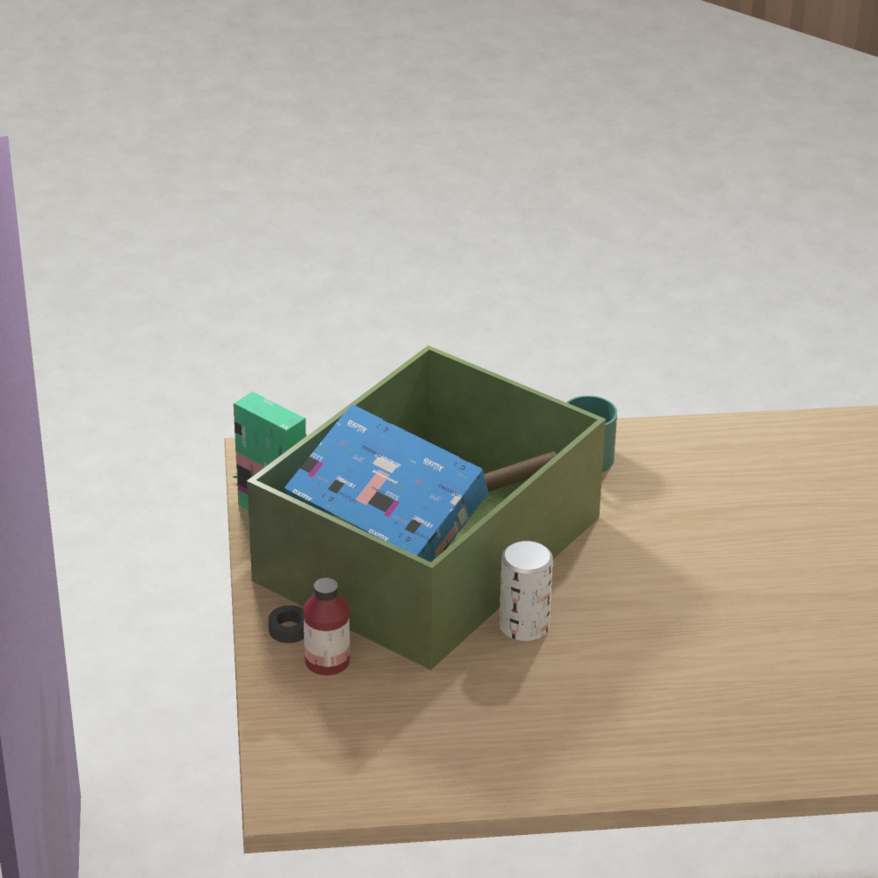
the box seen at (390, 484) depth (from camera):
302 cm
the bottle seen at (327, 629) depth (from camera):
294 cm
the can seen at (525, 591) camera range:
298 cm
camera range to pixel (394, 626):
299 cm
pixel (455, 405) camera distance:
331 cm
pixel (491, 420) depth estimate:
328 cm
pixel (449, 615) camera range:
298 cm
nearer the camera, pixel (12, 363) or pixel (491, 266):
pixel (12, 363)
